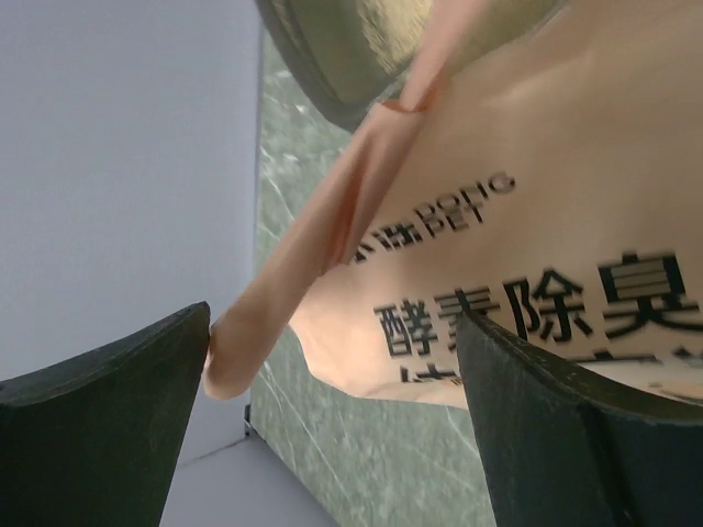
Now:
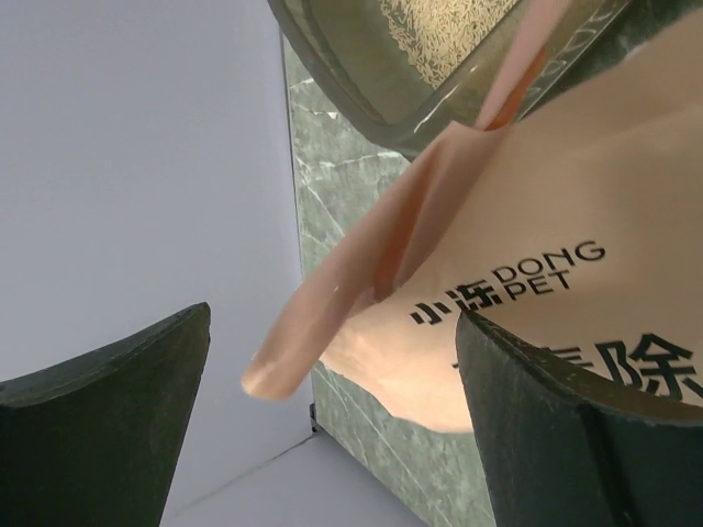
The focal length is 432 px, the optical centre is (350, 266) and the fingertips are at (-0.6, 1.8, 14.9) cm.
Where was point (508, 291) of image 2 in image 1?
[427, 228]
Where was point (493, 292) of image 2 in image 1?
[414, 229]
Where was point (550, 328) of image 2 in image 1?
[465, 268]
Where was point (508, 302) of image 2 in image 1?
[427, 240]
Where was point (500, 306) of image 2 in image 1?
[420, 244]
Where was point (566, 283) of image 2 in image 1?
[480, 217]
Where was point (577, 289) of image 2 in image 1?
[489, 223]
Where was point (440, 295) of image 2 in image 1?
[366, 237]
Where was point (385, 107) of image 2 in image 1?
[346, 93]
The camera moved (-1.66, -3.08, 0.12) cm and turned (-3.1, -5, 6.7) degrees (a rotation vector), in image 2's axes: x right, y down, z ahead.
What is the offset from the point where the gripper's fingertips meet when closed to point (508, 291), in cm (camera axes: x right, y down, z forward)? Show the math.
Same point in image 1: (427, 228)
Lens distortion: small
Corrected for the turn = (427, 228) rotated by (3.1, 5, -6.7) degrees = (461, 192)
Shift in y = 192 - 291 = -99 px
Pixels from centre = 192 - 266 = -74 px
Depth = (focal length × move down - pixels from centre × move ahead) / shift = (432 × (-3.08) - (-74) × 0.12) / (-99) = (-1330.56 - (-8.88)) / (-99) = -1321.68 / (-99) = 13.4 cm
Right of the camera = (x - centre x) × depth / focal length = (508 - 350) × 13.4 / 432 = 4.9 cm
Down from the camera = (y - centre y) × depth / focal length = (291 - 266) × 13.4 / 432 = 0.8 cm
From the fingertips = (right, down, depth) - fingertips = (4.9, 0.8, 13.4) - (-0.6, 1.8, 14.9) = (5.5, -1.0, -1.5) cm
Between the fingers? no
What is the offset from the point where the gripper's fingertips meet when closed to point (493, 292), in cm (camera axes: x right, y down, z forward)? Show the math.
Same point in image 1: (414, 229)
Lens distortion: small
Corrected for the turn = (414, 229) rotated by (3.1, 5, -6.7) degrees = (447, 195)
Shift in y = 195 - 292 = -97 px
Pixels from centre = 195 - 266 = -71 px
Depth = (focal length × move down - pixels from centre × move ahead) / shift = (432 × (-3.08) - (-71) × 0.12) / (-97) = (-1330.56 - (-8.52)) / (-97) = -1322.04 / (-97) = 13.6 cm
Right of the camera = (x - centre x) × depth / focal length = (493 - 350) × 13.6 / 432 = 4.5 cm
Down from the camera = (y - centre y) × depth / focal length = (292 - 266) × 13.6 / 432 = 0.8 cm
From the fingertips = (right, down, depth) - fingertips = (4.5, 0.8, 13.6) - (-0.6, 1.8, 14.9) = (5.1, -1.0, -1.3) cm
Between the fingers? no
